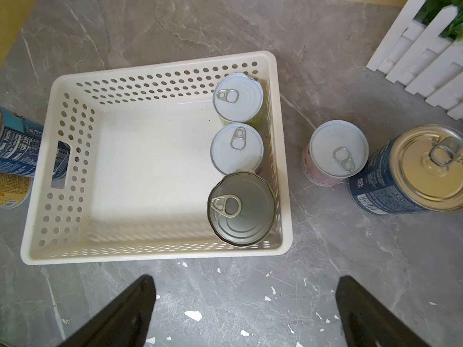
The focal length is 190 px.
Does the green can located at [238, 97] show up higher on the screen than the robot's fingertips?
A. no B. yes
B
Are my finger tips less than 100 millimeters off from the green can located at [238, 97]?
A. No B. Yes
A
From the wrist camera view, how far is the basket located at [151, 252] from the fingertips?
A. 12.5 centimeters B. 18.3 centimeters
B
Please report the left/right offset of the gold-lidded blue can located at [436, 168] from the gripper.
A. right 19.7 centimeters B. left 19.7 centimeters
A
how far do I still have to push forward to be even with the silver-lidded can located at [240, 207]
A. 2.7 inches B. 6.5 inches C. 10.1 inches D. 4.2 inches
D
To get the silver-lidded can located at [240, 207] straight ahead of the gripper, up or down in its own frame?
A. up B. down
B
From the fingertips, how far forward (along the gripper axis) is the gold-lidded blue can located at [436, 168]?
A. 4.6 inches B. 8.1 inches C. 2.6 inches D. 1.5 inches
A
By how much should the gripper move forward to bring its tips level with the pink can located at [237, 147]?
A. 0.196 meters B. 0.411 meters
A
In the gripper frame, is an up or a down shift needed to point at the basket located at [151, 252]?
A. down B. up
A
